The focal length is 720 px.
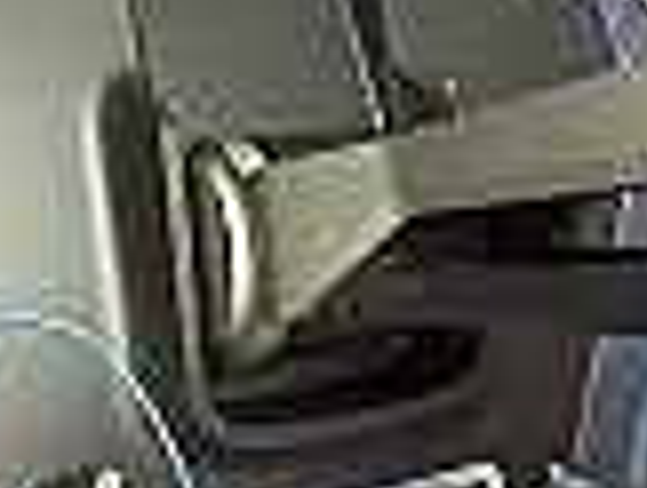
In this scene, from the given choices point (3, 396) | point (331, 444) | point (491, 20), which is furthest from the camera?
point (491, 20)

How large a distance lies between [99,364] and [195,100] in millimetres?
190

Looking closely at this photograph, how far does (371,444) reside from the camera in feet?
1.514

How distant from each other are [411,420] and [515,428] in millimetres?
85

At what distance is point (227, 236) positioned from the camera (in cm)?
35.1

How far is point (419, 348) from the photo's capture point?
51.9 cm

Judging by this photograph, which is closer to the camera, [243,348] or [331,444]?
[243,348]

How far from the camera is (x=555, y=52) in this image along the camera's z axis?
2.011ft

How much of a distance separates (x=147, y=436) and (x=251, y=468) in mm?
66

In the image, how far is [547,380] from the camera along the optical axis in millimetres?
542

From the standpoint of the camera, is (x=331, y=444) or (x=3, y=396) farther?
(x=331, y=444)

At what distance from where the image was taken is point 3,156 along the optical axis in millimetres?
372

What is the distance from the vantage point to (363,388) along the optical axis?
18.68 inches

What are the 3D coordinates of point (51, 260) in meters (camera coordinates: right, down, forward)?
(-0.148, 0.009, 0.375)

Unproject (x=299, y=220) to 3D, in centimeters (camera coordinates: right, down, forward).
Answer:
(-1.1, -1.1, 32.1)

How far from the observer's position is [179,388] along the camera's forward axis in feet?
1.261

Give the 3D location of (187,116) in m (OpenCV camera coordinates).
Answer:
(-0.090, -0.085, 0.464)

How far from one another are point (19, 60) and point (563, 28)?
1.442 ft

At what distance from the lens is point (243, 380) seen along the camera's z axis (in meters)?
0.457

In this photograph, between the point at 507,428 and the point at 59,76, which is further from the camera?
the point at 507,428

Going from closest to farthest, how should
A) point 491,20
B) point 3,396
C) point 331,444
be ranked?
point 3,396 < point 331,444 < point 491,20

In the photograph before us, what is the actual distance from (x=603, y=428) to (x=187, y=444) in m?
0.805

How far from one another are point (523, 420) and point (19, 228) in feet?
1.183
